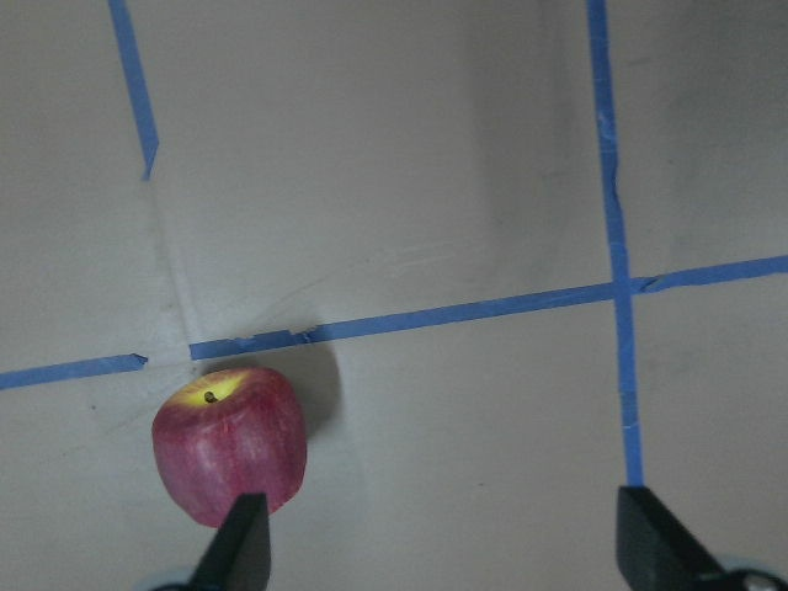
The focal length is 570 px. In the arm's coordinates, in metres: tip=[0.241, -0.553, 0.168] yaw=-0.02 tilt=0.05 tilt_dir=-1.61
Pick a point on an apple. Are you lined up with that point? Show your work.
Apple: at (228, 431)
Where the gripper would land: (419, 353)
Error right in the picture ≈ -0.093 m
Error up in the picture ≈ -0.020 m
Picture right, in the arm's axes = (cos(yaw), sin(yaw)) = (cos(-0.02), sin(-0.02)) = (1.000, -0.020)
Picture up, in the arm's axes = (-sin(yaw), cos(yaw)) = (0.020, 1.000)
Move = error right * picture right + error up * picture up = -0.093 * (1.000, -0.020) + (-0.020) * (0.020, 1.000) = (-0.093, -0.018) m
Target = tip + move = (0.241, -0.553) + (-0.093, -0.018) = (0.148, -0.571) m
Distance to move = sqrt((-0.093)^2 + (-0.018)^2) = 0.095 m
Lined up (within 0.02 m)? 0.095 >= 0.02, so no
